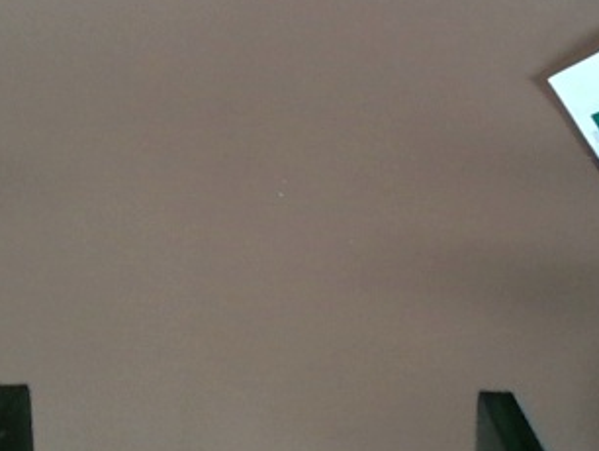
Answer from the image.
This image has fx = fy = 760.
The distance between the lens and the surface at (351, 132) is 54.6 centimeters.
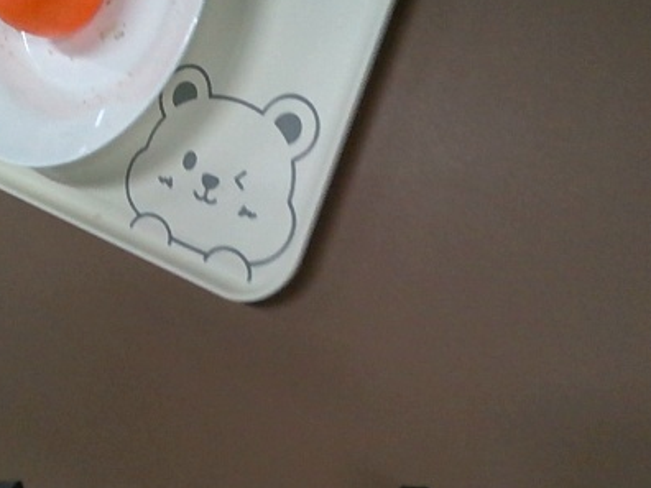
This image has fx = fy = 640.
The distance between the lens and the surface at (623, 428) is 27.8 centimeters.
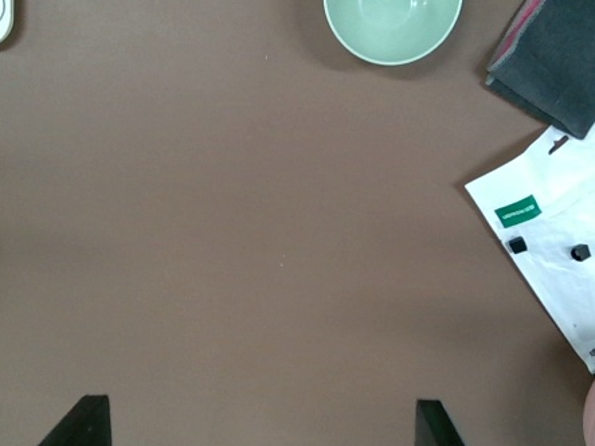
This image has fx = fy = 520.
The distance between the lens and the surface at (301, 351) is 58.7 centimeters.
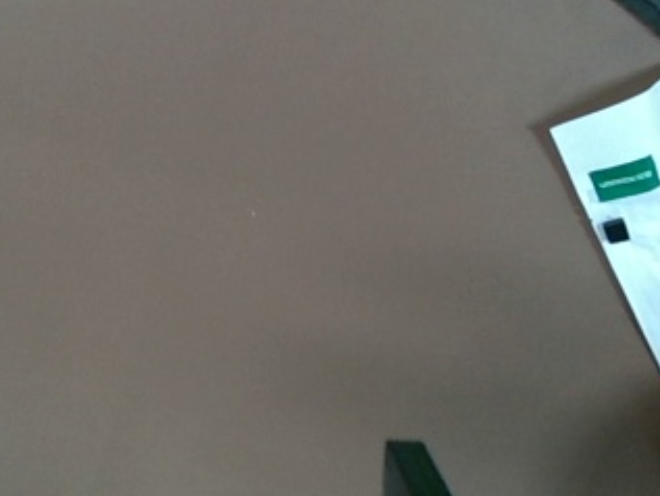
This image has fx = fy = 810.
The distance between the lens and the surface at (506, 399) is 62.8 centimeters.
